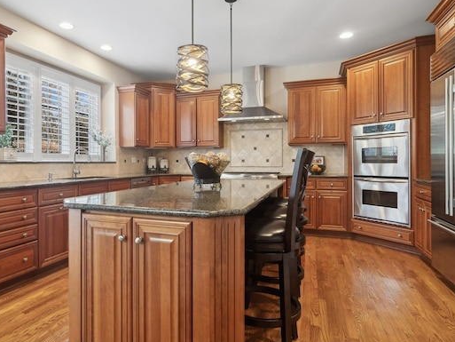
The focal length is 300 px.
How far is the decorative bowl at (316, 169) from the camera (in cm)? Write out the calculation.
Edges: (309, 169), (325, 169)
Physical span ~ 26.1 cm
Apparent span = 325 - 309 = 16 px
Depth = focal length * physical span / apparent span = 300 * 26.1 / 16 = 489.4 cm
